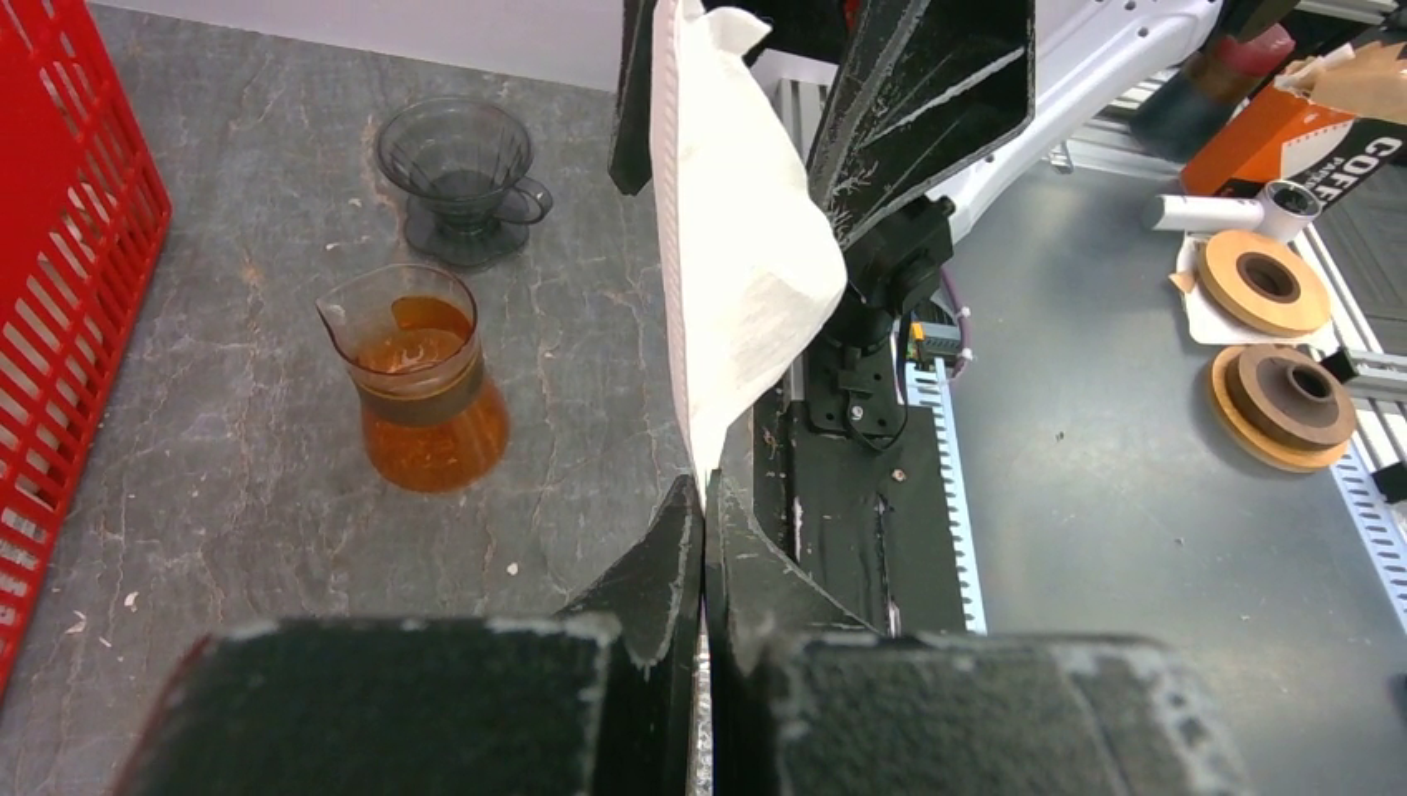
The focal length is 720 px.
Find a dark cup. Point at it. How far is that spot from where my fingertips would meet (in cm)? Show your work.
Where the fingertips would meet: at (706, 489), depth ≈ 14.9 cm
Dark cup: at (452, 141), depth ≈ 53.1 cm
Ahead = object depth - fingertip depth = 53.1 - 14.9 = 38.2 cm
Right of the fingertips ≈ -19.4 cm
Down from the fingertips ≈ -21.1 cm
Total distance = √(ahead² + right² + down²) = √(38.2² + (-19.4)² + (-21.1)²) = 47.8 cm
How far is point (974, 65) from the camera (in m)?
0.184
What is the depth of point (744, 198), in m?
0.133
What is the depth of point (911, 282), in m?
0.449
